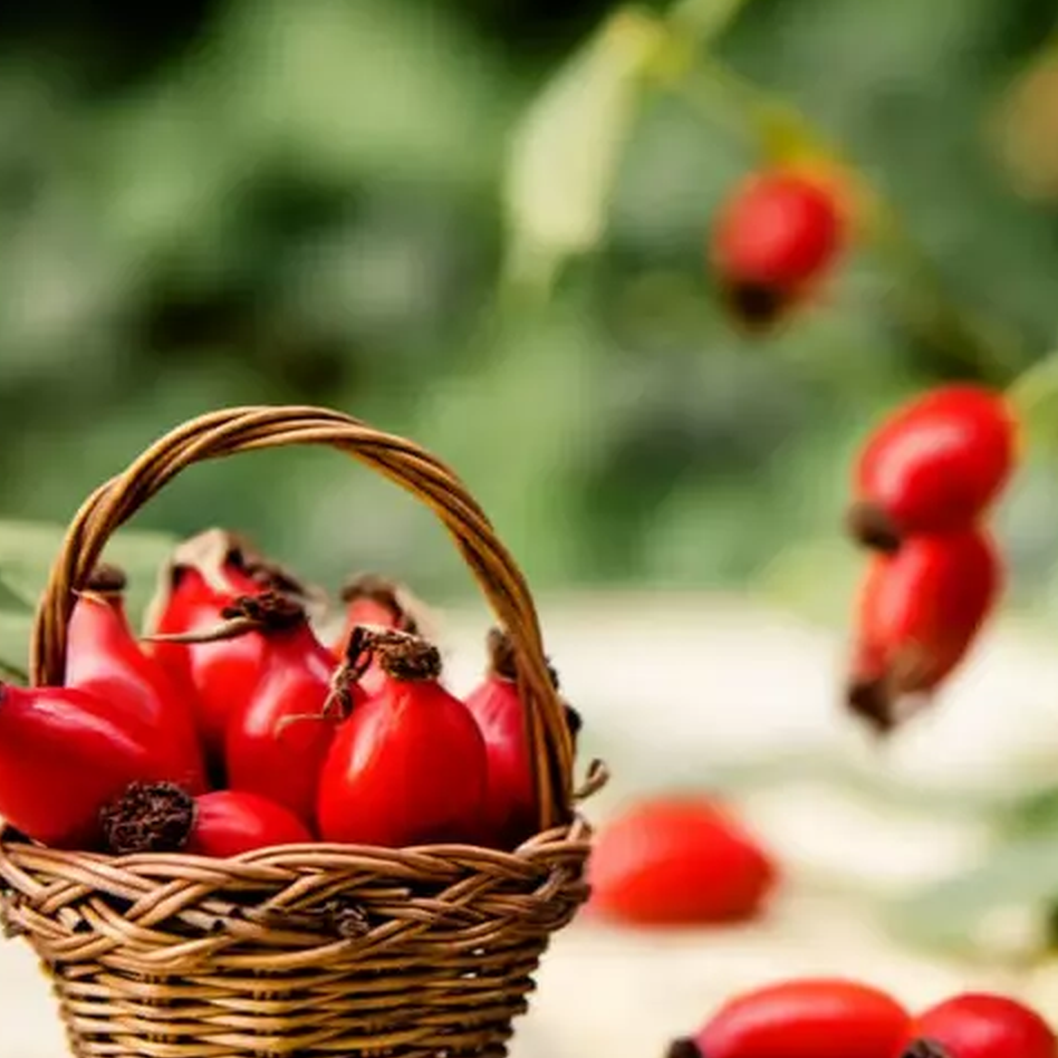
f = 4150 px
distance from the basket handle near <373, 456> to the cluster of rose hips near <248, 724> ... 2.5 cm
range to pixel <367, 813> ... 33.0 cm
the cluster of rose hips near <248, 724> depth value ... 33.8 cm
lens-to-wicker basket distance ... 32.7 cm
